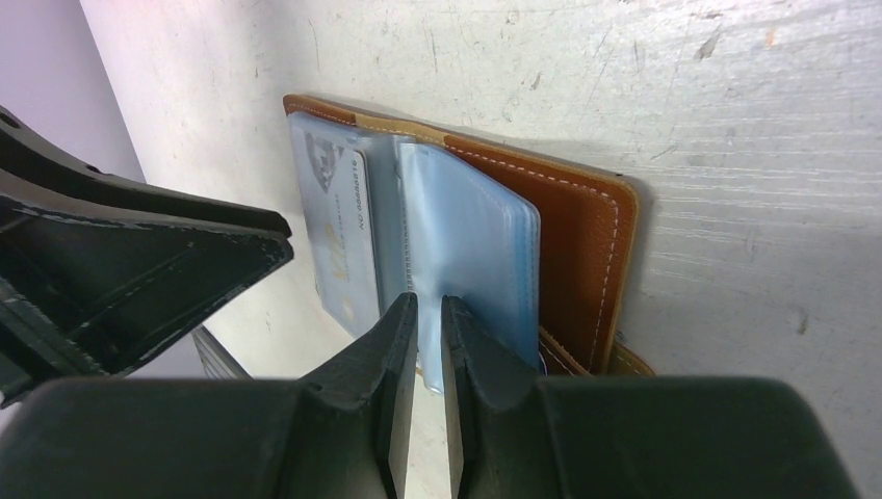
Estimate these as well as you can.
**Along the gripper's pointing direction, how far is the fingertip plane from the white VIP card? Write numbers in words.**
forty-three millimetres

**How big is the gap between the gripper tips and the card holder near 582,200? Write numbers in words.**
sixty-six millimetres

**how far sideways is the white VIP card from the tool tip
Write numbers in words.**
left thirty-five millimetres

